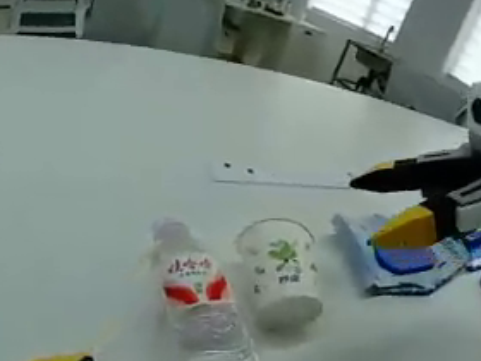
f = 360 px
Prompt: Give the true size of the white paper cup along its longest axis. Tell me briefly.
Response: I make the white paper cup about 98 mm.

Prompt: What's the actual width across the white paper cup? Tell me briefly.
Response: I'd put it at 56 mm.

Prompt: Estimate the distance between the camera and the white paper cup. Tell me briefly.
Response: The depth is 305 mm.

